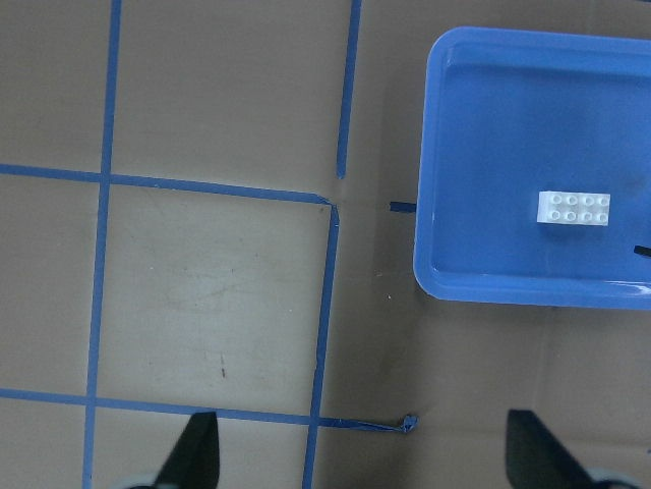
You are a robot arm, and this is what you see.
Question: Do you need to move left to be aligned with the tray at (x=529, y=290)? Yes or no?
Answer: No.

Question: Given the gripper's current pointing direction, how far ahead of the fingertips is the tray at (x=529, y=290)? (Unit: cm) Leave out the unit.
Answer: 32.0

